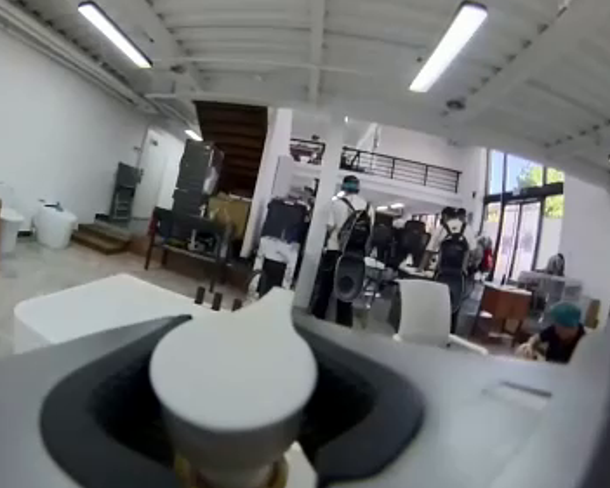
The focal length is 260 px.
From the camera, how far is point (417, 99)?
3035 mm

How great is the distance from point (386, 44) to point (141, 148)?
175.65 inches

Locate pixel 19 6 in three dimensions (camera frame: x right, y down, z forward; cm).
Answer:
(-288.0, -251.0, 93.6)

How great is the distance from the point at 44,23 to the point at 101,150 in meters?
2.125

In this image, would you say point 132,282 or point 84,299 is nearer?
point 84,299

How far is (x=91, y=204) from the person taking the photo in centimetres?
323.2

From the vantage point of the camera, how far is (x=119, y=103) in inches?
124.65

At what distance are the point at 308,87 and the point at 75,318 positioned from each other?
3.467 metres

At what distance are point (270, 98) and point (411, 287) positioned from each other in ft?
9.229

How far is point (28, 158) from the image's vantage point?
1.890m

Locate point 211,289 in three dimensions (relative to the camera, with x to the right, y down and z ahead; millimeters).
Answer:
(-1052, 552, 2915)

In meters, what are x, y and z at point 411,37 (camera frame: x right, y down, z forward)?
(1.059, -1.723, 1.909)

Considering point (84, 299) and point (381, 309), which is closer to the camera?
point (84, 299)

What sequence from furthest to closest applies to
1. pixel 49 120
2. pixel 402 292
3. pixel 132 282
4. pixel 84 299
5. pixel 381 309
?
pixel 381 309 > pixel 49 120 > pixel 402 292 > pixel 132 282 > pixel 84 299

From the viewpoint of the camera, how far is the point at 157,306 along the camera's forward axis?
1083 mm

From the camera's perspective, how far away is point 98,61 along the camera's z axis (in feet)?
7.610

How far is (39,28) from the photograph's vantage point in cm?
112.2

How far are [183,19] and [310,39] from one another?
1.304 meters

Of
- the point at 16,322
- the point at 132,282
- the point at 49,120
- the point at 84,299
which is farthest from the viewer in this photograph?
the point at 49,120

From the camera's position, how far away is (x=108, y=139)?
3201 millimetres

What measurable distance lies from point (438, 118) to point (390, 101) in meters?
0.744

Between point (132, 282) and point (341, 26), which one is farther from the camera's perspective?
point (341, 26)

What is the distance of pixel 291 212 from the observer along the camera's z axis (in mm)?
3615
